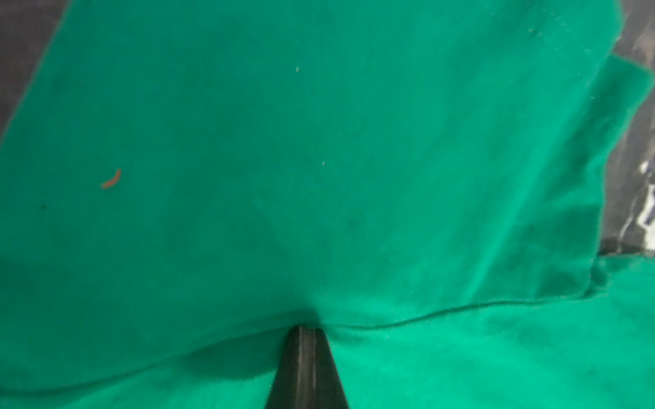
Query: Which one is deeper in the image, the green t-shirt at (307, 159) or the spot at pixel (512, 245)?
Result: The spot at pixel (512, 245) is more distant.
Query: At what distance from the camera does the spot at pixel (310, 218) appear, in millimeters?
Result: It's roughly 98 mm from the lens.
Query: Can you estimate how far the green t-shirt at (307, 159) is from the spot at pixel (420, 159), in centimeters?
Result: About 4.2 cm.
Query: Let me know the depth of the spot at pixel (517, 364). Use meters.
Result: It's about 0.137 m away.
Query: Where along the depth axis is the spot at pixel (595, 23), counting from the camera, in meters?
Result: Estimated at 0.107 m.
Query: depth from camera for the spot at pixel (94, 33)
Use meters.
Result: Around 0.070 m.
